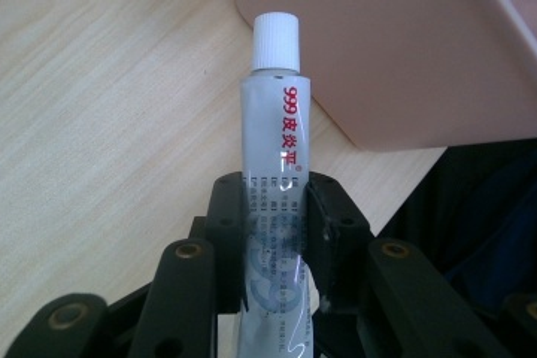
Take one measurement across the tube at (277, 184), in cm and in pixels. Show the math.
True span: about 1.8 cm
Edges: (245, 184), (306, 184)
Span in pixels = 306 - 245 = 61 px
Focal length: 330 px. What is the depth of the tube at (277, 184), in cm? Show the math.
Depth = focal length * true span / span in pixels = 330 * 1.8 / 61 = 9.7 cm
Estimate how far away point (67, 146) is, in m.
0.181
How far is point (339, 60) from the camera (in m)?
0.166
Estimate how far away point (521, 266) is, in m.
0.292
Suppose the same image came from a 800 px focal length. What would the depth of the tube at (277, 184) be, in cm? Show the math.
Depth = focal length * true span / span in pixels = 800 * 1.8 / 61 = 23.6 cm
